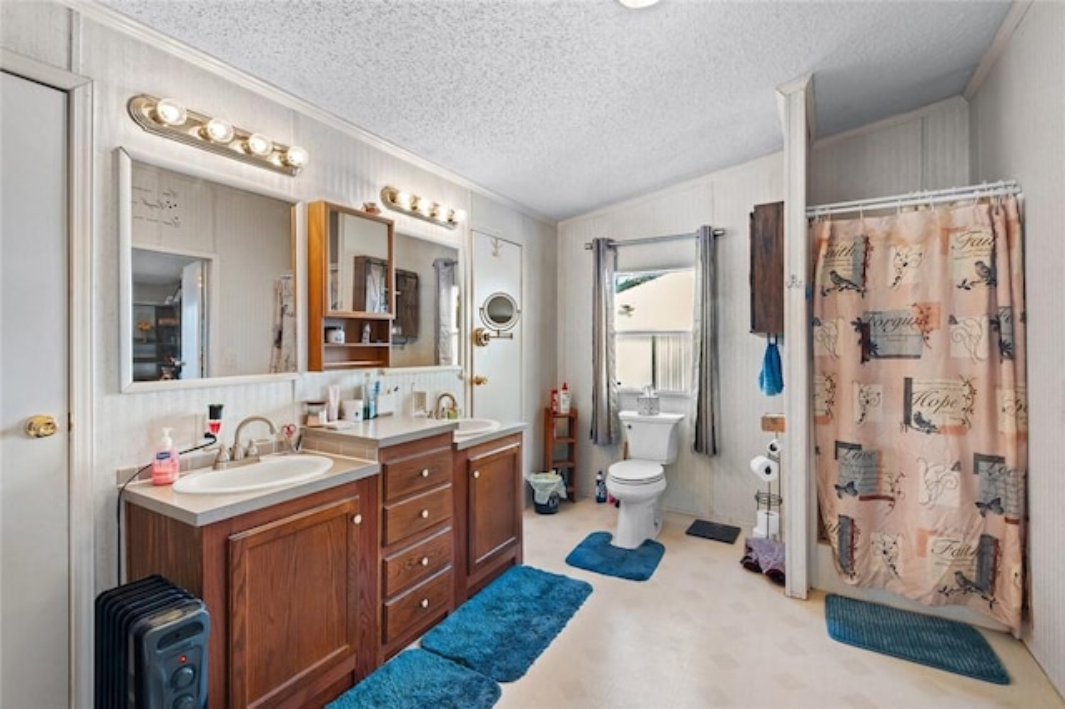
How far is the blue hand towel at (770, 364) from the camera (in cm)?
288.1
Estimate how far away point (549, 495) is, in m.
3.797
